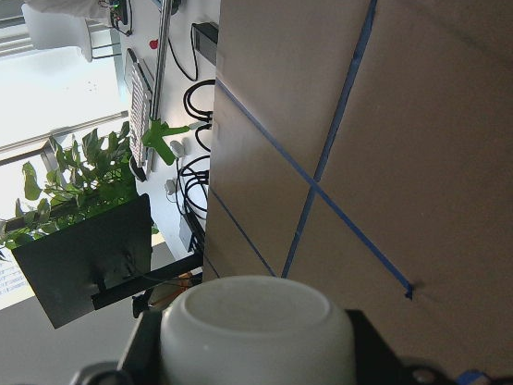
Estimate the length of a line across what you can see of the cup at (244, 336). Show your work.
Physical size ≈ 5.5 cm
Edge pixels: (160, 336), (352, 336)
Size in pixels = 352 - 160 = 192 px
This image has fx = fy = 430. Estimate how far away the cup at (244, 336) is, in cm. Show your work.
Distance from the camera = focal length × physical size / size in pixels = 430 × 5.5 / 192 = 12.3 cm
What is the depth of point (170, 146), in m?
1.137
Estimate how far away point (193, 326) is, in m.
0.119
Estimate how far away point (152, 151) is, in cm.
136.9
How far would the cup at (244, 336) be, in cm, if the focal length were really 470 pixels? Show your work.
Distance from the camera = focal length × physical size / size in pixels = 470 × 5.5 / 192 = 13.5 cm
